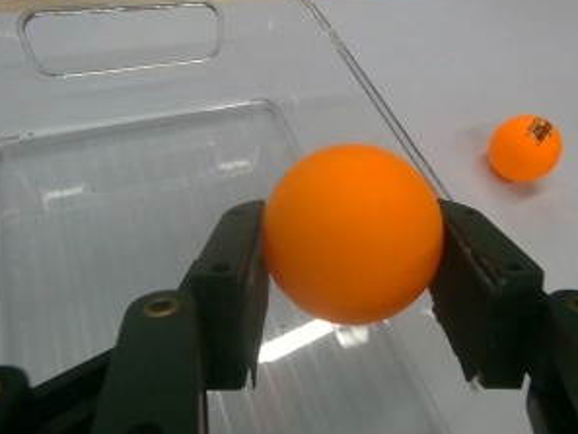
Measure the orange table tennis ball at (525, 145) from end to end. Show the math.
Physical size: about 3.7 cm
Edges: (525, 115), (525, 180)
Size in the image = 180 - 115 = 65 px
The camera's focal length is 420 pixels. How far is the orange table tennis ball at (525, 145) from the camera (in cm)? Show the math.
Distance = focal length * physical size / size in the image = 420 * 3.7 / 65 = 23.9 cm
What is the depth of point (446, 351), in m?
0.195
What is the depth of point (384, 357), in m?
0.188
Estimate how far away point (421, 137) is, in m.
0.274
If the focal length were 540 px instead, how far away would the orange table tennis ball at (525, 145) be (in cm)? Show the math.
Distance = focal length * physical size / size in the image = 540 * 3.7 / 65 = 30.7 cm
